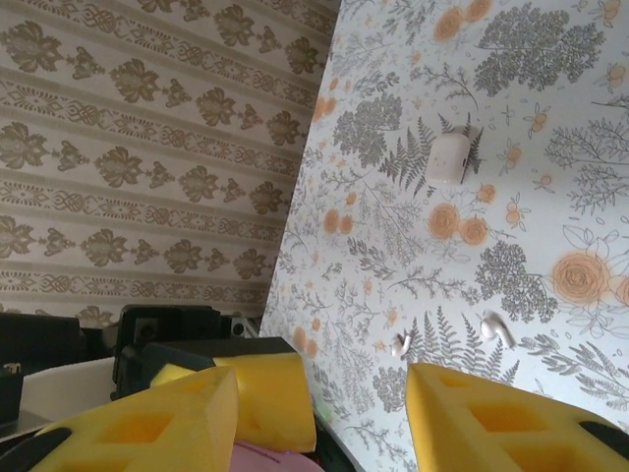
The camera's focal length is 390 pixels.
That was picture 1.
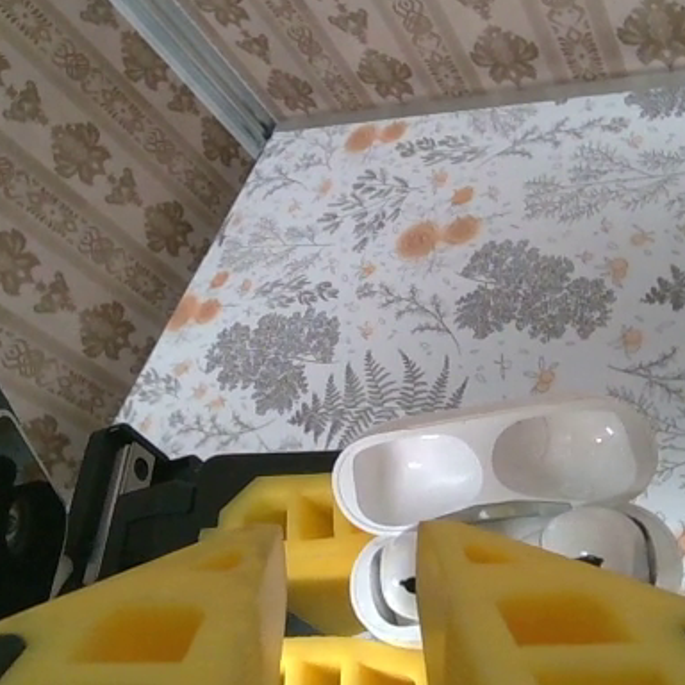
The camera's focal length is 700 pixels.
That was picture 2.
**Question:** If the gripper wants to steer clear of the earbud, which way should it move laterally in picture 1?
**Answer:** Left.

